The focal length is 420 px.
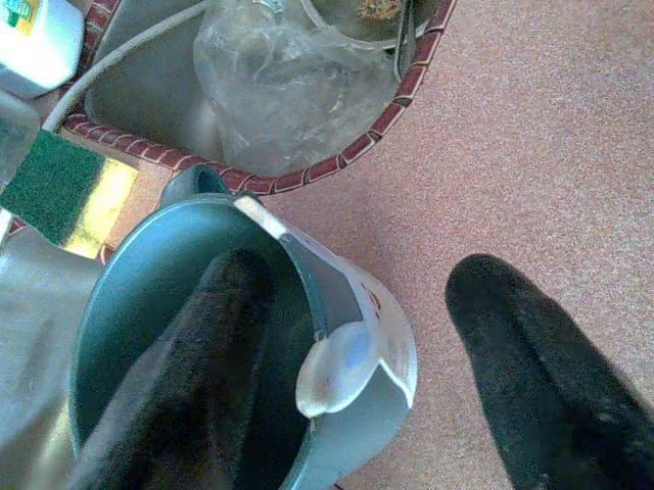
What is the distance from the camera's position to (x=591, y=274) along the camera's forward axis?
145mm

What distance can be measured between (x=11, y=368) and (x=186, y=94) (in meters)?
0.32

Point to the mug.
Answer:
(153, 307)

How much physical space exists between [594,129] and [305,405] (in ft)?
0.50

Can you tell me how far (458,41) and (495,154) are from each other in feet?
0.20

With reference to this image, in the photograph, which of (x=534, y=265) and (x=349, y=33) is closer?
(x=534, y=265)

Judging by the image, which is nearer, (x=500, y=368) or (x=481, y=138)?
(x=500, y=368)

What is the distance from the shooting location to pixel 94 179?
0.869ft

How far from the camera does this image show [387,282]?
0.18 meters

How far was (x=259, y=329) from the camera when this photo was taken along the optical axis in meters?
0.08

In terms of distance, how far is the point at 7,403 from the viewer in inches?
15.95

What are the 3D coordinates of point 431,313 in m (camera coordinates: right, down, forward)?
(0.041, 0.029, 0.167)

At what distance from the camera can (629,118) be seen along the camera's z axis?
0.495 ft

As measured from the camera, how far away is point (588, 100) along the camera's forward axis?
0.16 meters

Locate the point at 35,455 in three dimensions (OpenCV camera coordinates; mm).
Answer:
(-318, 229, 441)

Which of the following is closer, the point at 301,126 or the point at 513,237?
the point at 513,237

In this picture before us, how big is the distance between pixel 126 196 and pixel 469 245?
0.23 m

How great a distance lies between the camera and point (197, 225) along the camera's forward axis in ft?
0.42
